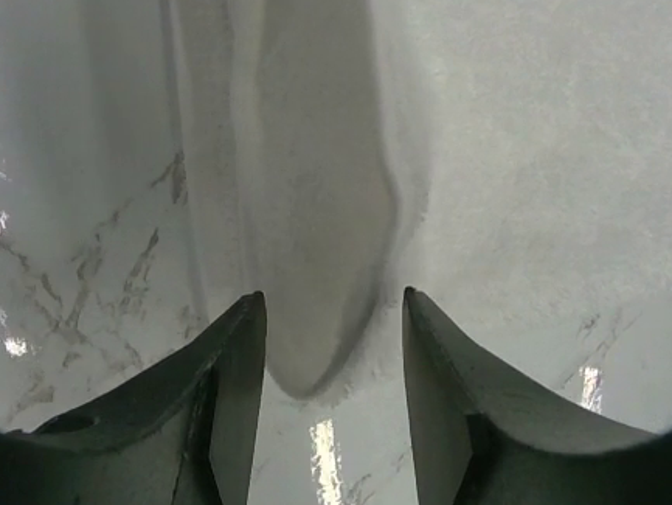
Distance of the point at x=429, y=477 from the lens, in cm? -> The camera's distance to the point at x=429, y=477 comes out to 10.5 centimetres.
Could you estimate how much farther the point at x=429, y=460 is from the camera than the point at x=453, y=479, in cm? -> The front-to-back separation from the point at x=453, y=479 back to the point at x=429, y=460 is 2.1 centimetres.
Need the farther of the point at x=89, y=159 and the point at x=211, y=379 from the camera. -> Of the two, the point at x=89, y=159 and the point at x=211, y=379, the farther is the point at x=89, y=159.
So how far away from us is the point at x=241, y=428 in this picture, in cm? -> Relative to the camera, the point at x=241, y=428 sits at a depth of 11.3 centimetres.
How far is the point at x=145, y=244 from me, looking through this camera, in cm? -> The camera is separated from the point at x=145, y=244 by 16.4 centimetres.
